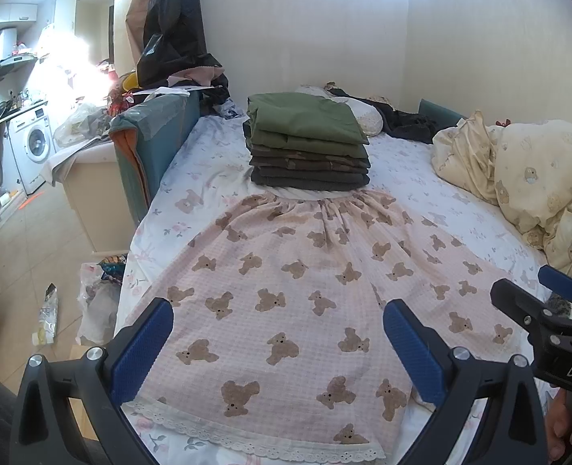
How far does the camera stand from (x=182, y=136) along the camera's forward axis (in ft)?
2.502

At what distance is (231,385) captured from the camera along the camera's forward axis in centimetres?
22.7

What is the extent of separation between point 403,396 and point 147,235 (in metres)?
0.485

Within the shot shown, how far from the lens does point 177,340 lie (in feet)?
0.859

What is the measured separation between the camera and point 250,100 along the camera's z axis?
22.11 inches

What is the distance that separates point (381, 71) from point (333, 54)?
15.45 inches

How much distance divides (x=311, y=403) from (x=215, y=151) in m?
0.745

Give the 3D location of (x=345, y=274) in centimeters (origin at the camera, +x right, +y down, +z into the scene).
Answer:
(9.6, 6.6, 38.7)

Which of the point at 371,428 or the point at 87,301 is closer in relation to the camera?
the point at 371,428

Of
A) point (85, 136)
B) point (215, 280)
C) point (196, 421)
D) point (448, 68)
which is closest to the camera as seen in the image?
point (196, 421)

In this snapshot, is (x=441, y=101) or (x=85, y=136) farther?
(x=441, y=101)

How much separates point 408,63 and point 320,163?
1.601 m

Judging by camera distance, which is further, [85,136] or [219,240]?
[85,136]

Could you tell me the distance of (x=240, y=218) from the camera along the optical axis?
46.6cm

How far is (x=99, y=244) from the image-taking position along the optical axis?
2.511 ft

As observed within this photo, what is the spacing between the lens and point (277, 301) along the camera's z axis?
0.336 meters

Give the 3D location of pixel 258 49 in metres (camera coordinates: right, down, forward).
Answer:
(-0.164, -1.168, 1.264)

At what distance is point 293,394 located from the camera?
8.92 inches

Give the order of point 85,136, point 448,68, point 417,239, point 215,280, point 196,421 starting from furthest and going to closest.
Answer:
point 448,68 > point 85,136 > point 417,239 > point 215,280 > point 196,421

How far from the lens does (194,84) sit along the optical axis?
94.3 cm

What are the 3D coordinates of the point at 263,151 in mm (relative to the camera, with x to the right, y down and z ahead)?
(-50, -181, 533)

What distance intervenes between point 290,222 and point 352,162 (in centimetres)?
24.0

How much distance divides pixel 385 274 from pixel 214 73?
1.166 meters
